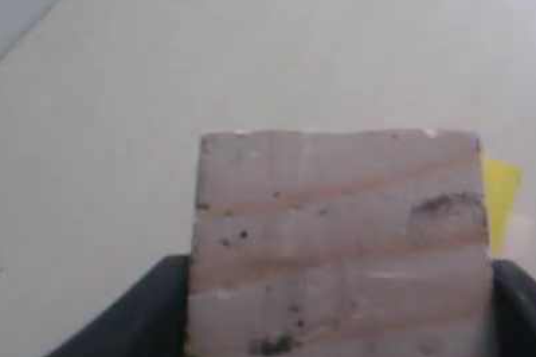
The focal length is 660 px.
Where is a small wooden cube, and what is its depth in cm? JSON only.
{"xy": [339, 279], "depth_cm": 10.4}
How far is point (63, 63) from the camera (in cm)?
49.3
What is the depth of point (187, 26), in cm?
50.2
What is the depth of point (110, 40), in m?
0.501
